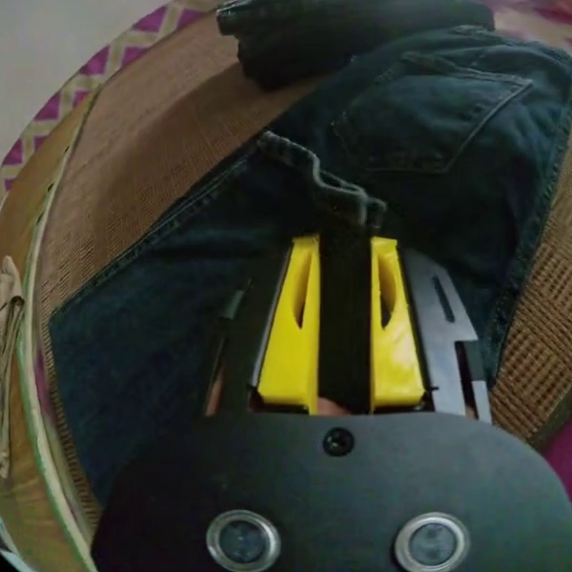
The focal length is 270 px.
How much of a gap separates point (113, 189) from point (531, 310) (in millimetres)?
712

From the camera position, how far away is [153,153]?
1.618 ft

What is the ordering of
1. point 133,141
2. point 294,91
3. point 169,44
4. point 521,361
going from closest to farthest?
1. point 521,361
2. point 294,91
3. point 133,141
4. point 169,44

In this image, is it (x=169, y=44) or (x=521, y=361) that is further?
(x=169, y=44)

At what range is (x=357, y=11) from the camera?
0.29 metres

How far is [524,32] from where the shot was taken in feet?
0.82

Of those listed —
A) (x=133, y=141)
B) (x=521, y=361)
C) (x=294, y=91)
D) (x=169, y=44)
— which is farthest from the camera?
(x=169, y=44)

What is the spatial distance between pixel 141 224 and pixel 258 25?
41.9 centimetres

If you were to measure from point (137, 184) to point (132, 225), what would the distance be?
0.358 ft

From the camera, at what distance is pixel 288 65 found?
1.322ft

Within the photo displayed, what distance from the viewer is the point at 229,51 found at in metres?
0.63

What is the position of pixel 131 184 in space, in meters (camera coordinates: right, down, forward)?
(-0.319, -0.183, 0.477)

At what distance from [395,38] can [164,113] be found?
57.0 cm

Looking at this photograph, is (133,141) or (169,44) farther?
(169,44)

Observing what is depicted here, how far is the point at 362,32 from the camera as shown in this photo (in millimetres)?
320

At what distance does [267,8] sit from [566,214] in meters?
0.57

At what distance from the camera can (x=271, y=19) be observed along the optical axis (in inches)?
13.23

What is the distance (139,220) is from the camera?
0.41 m

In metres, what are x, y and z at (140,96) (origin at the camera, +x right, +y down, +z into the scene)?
(-0.558, -0.616, 0.742)

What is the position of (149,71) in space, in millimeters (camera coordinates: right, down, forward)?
(-677, -883, 891)

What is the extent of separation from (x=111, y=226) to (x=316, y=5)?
21.26 inches

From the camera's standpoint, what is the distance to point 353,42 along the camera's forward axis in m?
0.34
